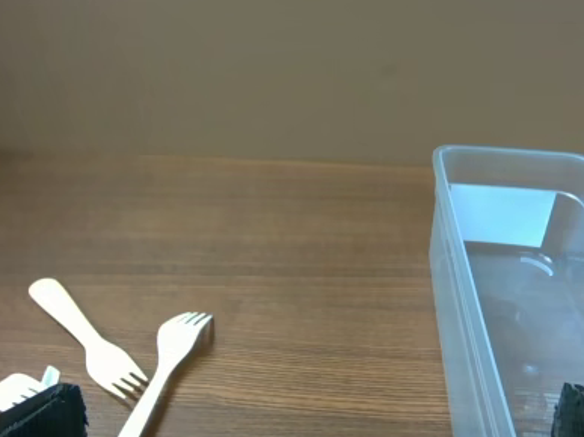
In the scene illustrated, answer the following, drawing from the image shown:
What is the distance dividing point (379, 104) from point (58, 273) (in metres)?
0.380

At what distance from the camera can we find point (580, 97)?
1.762 ft

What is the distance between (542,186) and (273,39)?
32.5 cm

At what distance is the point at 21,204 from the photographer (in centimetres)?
52.6

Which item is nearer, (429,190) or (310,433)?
(310,433)

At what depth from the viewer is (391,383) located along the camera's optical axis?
12.19 inches

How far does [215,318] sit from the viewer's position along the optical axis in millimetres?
368

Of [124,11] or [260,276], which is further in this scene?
[124,11]

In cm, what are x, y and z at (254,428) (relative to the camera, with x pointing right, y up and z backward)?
(-2.2, -12.3, -28.3)

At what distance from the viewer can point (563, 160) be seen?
0.385 meters

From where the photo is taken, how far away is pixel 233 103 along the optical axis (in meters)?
0.595

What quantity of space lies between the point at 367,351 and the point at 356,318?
0.035 m

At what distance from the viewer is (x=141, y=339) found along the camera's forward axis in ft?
1.145

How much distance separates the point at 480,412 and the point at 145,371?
0.220m

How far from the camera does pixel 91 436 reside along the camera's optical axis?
281 millimetres

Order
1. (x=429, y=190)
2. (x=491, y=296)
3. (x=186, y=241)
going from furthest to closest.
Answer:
(x=429, y=190) → (x=186, y=241) → (x=491, y=296)

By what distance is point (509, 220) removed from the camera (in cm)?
42.0

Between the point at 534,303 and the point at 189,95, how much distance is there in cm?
44.0

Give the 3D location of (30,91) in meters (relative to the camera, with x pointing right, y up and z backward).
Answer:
(-0.316, 0.155, -0.620)

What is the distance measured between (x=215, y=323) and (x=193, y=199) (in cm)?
20.1

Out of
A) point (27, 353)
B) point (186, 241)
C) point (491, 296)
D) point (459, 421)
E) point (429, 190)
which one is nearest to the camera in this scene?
point (459, 421)

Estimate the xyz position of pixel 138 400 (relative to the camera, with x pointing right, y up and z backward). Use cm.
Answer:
(-9.4, -11.2, -30.2)

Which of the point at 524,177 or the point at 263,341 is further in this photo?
the point at 524,177
